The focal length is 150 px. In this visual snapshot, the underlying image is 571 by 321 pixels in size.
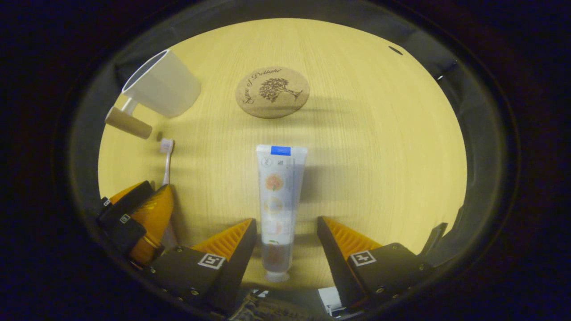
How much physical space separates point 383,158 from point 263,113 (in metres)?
0.14

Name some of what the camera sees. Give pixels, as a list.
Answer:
- cup (160, 84)
- white toothpaste tube (279, 200)

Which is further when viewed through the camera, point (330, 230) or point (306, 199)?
point (306, 199)

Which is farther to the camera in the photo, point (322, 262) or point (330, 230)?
point (322, 262)

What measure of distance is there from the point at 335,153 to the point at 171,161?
177 millimetres

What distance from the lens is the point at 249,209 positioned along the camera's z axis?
0.13 m

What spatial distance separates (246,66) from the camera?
139mm

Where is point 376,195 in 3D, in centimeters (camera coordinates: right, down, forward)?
(9.9, 2.4, 12.8)

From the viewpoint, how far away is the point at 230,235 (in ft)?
0.34

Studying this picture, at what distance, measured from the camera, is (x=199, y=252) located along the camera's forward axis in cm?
6.9

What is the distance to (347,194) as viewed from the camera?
0.423ft

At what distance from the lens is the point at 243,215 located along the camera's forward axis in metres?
0.13

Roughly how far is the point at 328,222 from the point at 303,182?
0.05 metres

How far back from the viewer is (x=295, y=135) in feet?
0.43

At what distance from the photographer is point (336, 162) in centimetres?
13.0

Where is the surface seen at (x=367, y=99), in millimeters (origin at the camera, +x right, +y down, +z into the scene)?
(104, -103, 134)

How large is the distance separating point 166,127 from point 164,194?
9.9cm
